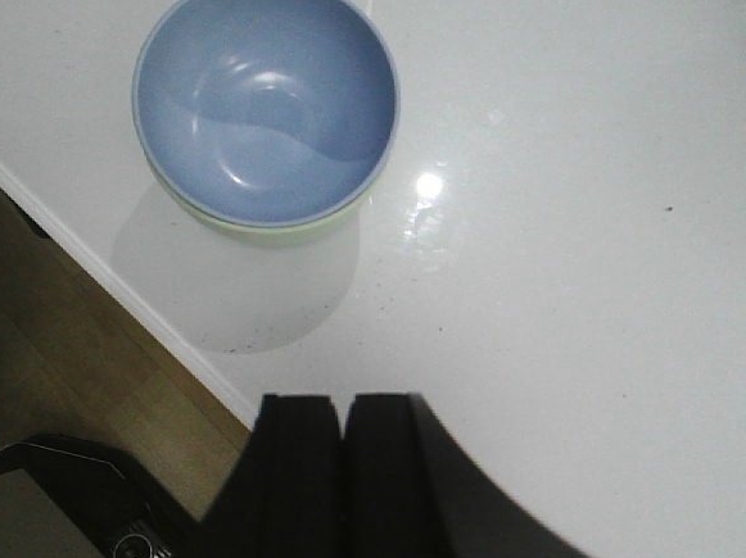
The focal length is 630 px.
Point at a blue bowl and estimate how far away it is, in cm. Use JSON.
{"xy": [265, 90], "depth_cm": 37.7}
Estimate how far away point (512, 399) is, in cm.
34.2
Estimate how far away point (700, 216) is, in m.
0.393
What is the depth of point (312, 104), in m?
0.375
